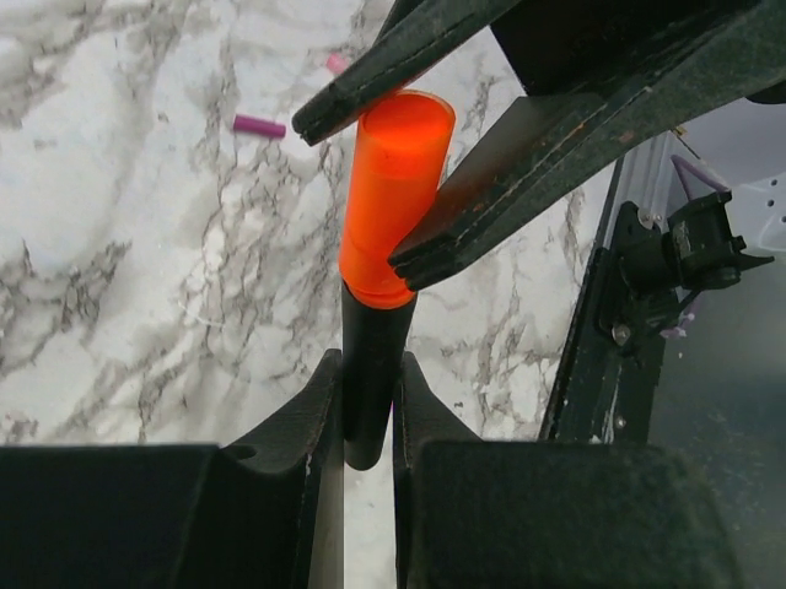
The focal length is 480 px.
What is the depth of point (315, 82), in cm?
43.5
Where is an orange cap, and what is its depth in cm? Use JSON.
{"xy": [405, 134], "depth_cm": 8.1}
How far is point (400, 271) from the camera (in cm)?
8.5
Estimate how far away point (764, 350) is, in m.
0.69
